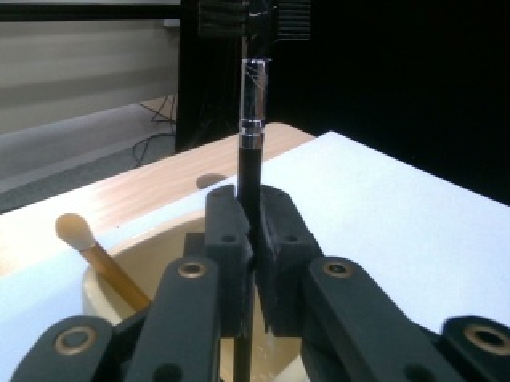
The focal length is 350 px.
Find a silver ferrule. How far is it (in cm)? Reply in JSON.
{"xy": [255, 66], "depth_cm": 8.8}
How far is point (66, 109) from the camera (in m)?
1.384
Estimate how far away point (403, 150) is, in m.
1.001
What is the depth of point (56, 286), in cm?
25.0
